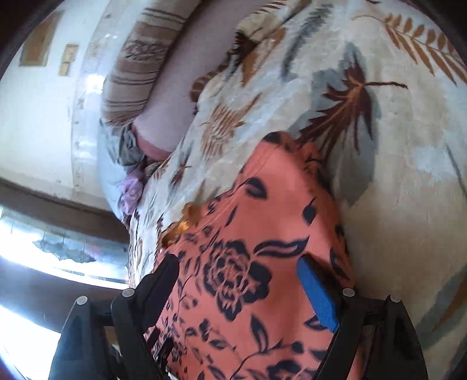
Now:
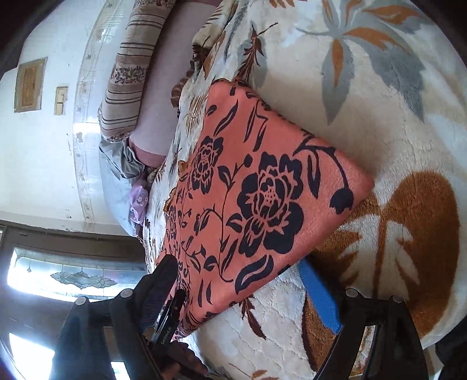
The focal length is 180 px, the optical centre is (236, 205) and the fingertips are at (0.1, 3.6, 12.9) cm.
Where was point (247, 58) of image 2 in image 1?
[331, 106]
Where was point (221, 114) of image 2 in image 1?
[274, 220]
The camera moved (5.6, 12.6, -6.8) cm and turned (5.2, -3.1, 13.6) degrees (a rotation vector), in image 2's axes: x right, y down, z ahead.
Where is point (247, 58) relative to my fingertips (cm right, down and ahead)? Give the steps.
In image 1: (331, 106)
Lens distortion: too large to triangulate
Estimated depth ≈ 20.2 cm
Right of the camera ≈ 1.6 cm
Down from the camera ≈ -22.2 cm
Offset = (right, down, depth) - fingertips = (1.6, -22.2, 20.2) - (0.1, 3.6, 12.9) = (1.5, -25.8, 7.3) cm
Between the fingers? no
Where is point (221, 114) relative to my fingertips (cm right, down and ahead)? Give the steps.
In image 1: (274, 220)
Lens distortion: too large to triangulate
Estimated depth ≈ 18.6 cm
Right of the camera ≈ -1.7 cm
Down from the camera ≈ -10.5 cm
Offset = (right, down, depth) - fingertips = (-1.7, -10.5, 18.6) - (0.1, 3.6, 12.9) = (-1.8, -14.1, 5.7) cm
Between the fingers? no
